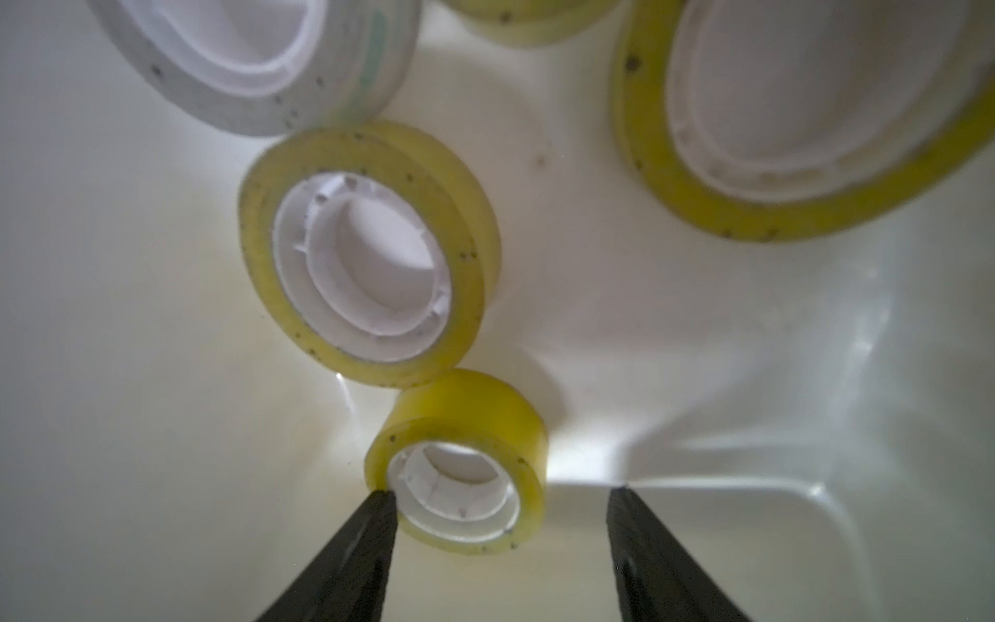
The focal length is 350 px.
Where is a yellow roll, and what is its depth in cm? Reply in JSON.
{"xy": [378, 305], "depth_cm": 7.9}
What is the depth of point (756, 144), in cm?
6.2
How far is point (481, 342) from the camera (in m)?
0.089
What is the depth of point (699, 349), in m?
0.081
